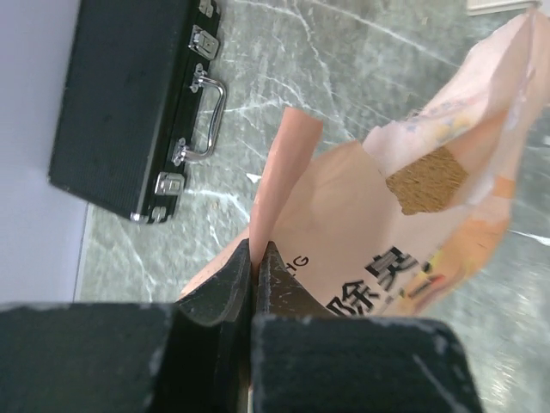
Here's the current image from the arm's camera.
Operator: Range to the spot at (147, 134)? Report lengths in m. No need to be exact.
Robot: 0.41 m
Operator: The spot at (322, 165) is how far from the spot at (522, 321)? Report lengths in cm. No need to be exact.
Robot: 28 cm
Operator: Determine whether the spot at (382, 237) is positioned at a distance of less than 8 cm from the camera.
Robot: no
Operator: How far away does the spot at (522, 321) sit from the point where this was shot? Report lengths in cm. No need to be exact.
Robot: 30 cm
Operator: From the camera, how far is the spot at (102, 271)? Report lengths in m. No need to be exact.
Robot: 0.54 m
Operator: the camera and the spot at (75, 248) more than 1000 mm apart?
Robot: no
